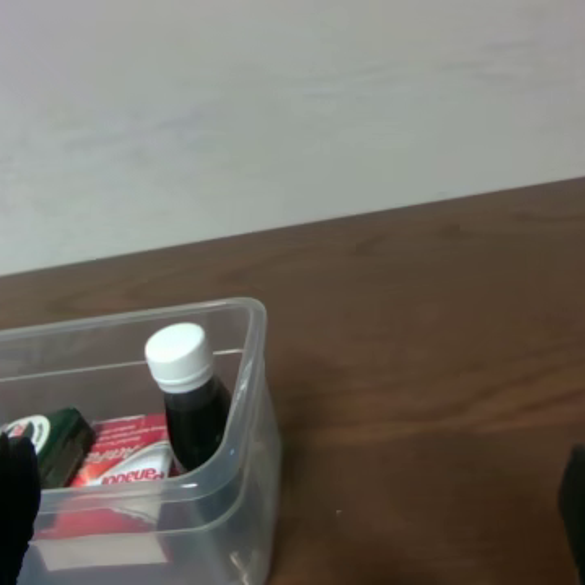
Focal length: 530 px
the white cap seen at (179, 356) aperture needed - 2.8 cm
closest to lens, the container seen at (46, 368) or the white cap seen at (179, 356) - The white cap
